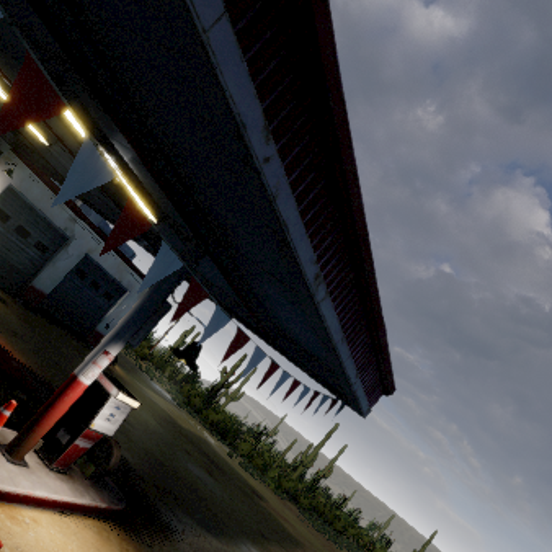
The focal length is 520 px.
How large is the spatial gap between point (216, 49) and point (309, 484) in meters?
66.4

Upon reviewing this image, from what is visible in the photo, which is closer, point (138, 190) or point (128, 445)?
point (138, 190)

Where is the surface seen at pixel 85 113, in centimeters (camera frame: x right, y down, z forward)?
(-253, -210, 692)

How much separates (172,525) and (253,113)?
9.22m

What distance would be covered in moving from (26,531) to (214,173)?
455 cm

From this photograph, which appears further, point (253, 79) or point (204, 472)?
point (204, 472)

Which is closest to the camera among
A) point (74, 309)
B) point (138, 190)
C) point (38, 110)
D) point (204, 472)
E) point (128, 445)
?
point (38, 110)

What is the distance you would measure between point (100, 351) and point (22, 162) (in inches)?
519

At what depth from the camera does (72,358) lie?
60.3 ft

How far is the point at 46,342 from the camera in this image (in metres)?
17.2

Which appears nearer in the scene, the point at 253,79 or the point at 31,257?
the point at 253,79

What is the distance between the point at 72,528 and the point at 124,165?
17.0ft

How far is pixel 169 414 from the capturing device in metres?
27.1

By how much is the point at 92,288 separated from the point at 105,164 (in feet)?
69.1

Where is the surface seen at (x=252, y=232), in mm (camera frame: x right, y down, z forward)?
(-304, -470, 6037)

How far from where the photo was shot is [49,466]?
23.4 feet

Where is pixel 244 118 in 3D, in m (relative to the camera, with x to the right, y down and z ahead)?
(-0.21, -0.93, 3.23)

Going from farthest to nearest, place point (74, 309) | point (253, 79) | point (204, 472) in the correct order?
1. point (74, 309)
2. point (204, 472)
3. point (253, 79)

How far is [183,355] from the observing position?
6.46 m

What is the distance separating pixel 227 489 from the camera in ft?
65.0

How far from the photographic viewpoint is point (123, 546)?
23.8 ft

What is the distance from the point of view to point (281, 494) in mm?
37691

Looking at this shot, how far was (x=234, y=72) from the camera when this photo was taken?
2994 mm
